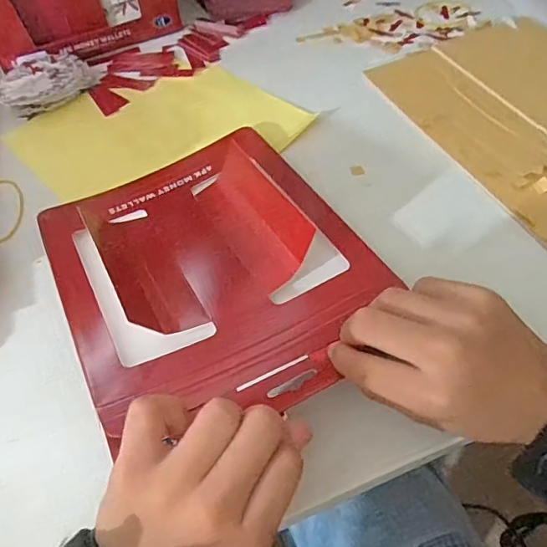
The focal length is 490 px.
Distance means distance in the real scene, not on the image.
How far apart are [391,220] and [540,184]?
4.44 inches

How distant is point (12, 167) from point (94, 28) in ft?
0.635

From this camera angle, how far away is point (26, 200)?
1.351ft

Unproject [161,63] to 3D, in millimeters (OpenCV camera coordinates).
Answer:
(-120, -223, 523)

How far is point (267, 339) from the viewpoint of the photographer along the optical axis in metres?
0.290

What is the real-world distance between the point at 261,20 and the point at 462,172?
12.60 inches

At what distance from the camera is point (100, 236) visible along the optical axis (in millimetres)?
363

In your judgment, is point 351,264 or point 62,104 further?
point 62,104

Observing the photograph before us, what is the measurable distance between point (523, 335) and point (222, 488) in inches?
6.33

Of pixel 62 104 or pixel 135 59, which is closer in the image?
pixel 62 104

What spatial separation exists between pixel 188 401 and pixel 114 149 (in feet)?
0.933

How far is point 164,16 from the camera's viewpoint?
1.795 ft

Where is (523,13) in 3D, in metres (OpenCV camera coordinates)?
(0.268, -0.278, 0.526)

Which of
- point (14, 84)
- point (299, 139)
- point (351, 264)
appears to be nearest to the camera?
point (351, 264)

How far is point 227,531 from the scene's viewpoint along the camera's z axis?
0.183m

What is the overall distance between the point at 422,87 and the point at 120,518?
426mm

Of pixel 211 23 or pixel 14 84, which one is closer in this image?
pixel 14 84

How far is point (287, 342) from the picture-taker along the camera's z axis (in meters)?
0.287

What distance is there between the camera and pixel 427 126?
0.421 meters

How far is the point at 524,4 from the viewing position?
52.2 cm

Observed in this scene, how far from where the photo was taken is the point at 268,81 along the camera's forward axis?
0.496m

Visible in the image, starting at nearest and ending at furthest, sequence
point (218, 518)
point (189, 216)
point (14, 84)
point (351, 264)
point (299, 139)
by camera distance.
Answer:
point (218, 518) → point (351, 264) → point (189, 216) → point (299, 139) → point (14, 84)

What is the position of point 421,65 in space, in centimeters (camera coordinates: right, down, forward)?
(14.5, -20.3, 47.9)
